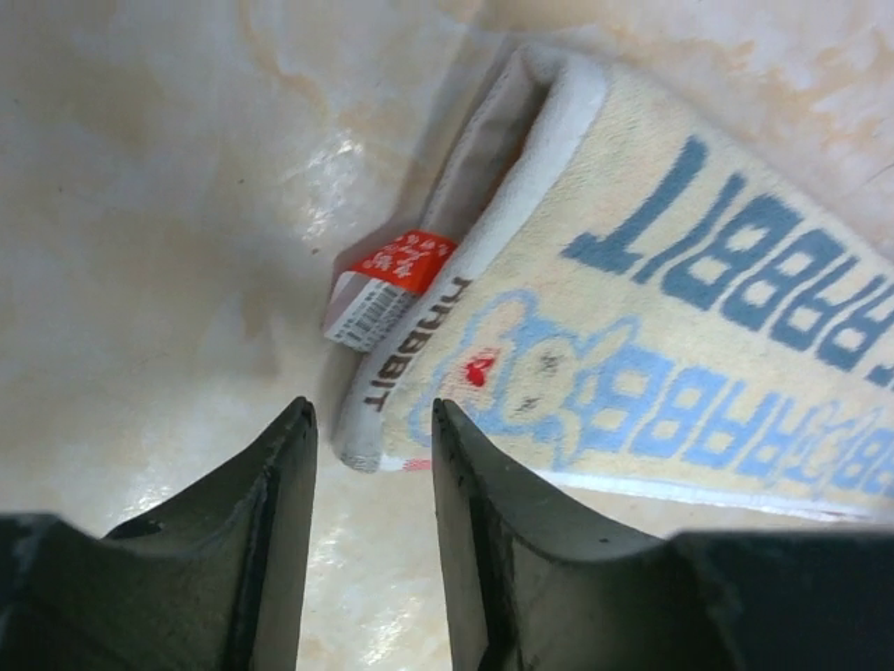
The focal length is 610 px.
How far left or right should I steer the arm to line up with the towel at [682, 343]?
right by 4.3 inches

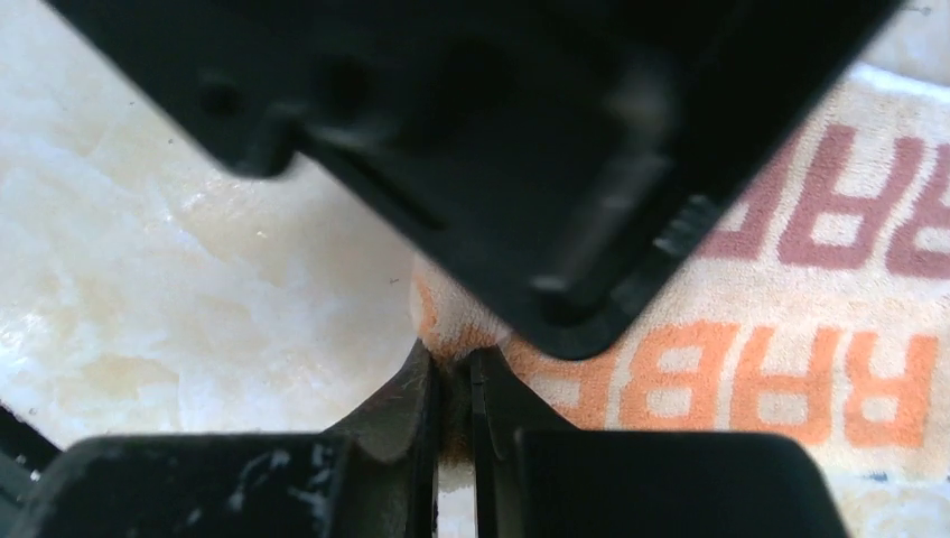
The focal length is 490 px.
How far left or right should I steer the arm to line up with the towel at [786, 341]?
right by 4.2 inches

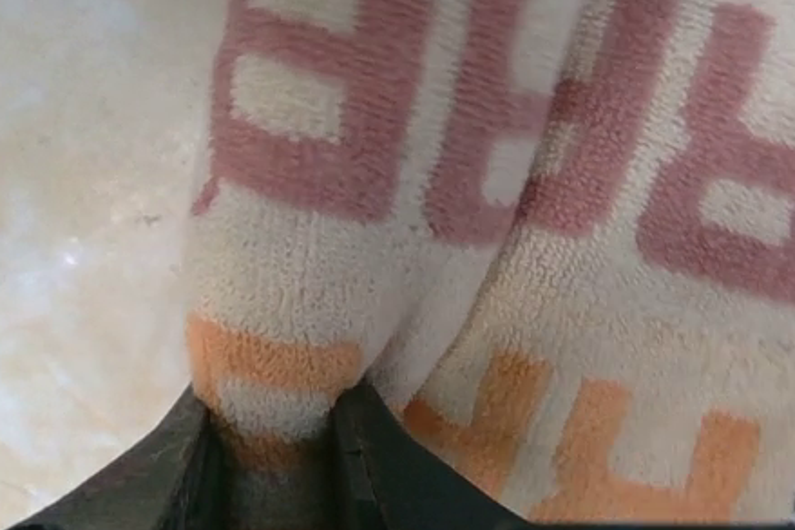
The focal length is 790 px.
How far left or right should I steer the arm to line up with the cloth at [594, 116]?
right by 2.0 inches

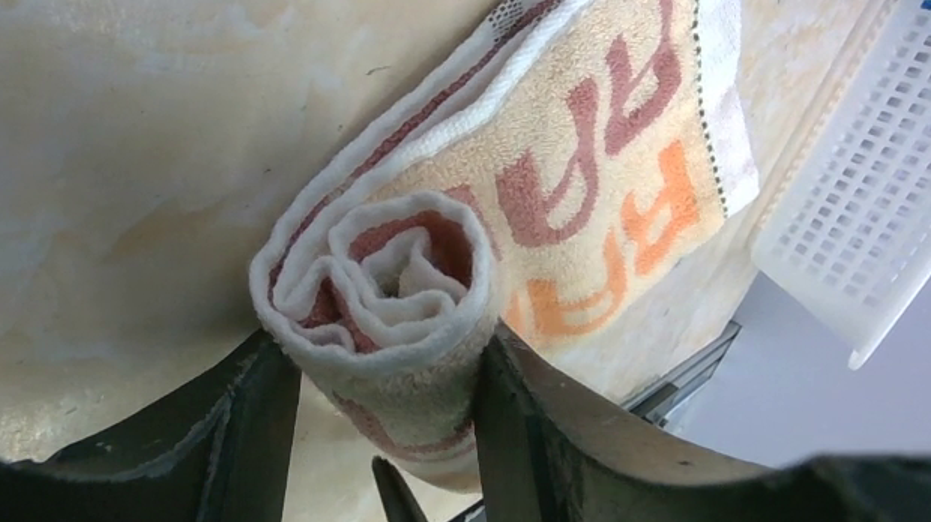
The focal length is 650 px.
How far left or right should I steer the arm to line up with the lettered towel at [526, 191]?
right by 1.4 inches

